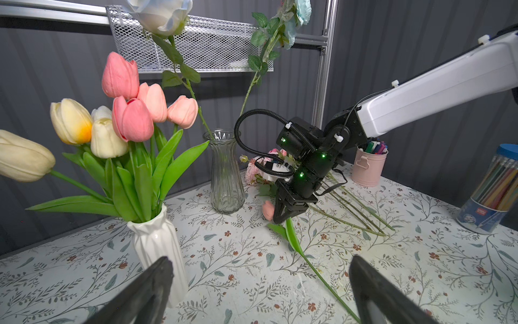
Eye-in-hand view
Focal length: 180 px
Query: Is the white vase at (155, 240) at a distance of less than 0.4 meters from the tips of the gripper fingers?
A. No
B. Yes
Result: B
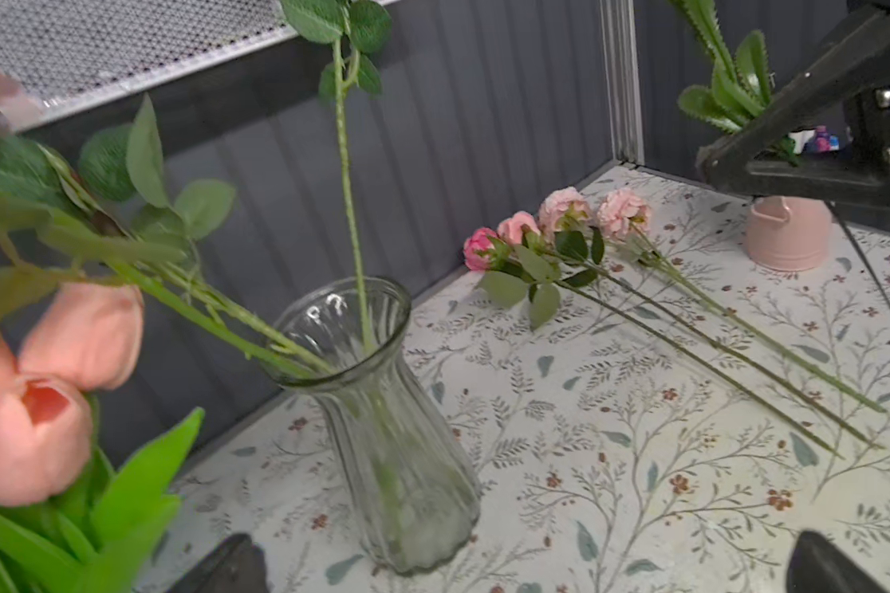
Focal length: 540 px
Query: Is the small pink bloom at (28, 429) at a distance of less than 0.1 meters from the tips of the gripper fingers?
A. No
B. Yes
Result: A
